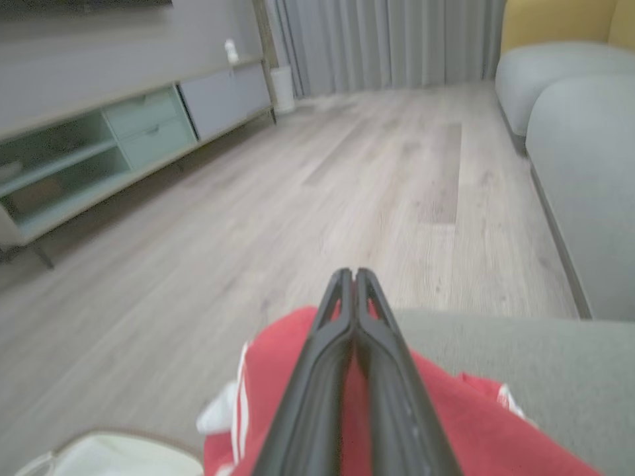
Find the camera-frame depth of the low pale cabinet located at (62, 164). About 4.7 feet.
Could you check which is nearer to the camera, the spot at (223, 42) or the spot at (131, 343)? The spot at (131, 343).
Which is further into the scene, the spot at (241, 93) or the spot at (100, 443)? The spot at (241, 93).
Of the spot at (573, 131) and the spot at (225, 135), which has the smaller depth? The spot at (573, 131).
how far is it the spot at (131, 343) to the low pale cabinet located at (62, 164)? About 3.2 feet.
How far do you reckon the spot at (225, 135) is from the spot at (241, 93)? About 1.5 feet.
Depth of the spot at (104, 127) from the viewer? About 5.2 feet.
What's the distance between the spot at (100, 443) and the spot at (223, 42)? About 9.2 feet.
